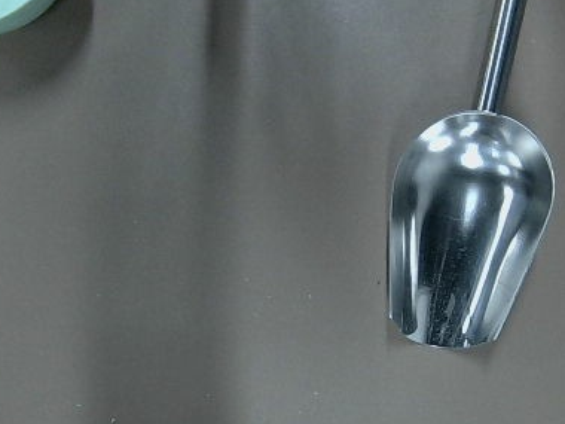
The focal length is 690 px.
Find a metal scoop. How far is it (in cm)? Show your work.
Position in the image: (475, 183)
Opposite edges: (422, 135), (550, 167)
Size in the image = √((550 - 422)² + (167 - 135)²) = 132 px
True size ≈ 7.9 cm
Distance from the camera = focal length · true size / size in the image = 690 · 7.9 / 132 = 41.3 cm
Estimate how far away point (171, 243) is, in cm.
45.4
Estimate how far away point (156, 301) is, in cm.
45.3
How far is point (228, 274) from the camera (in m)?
0.453
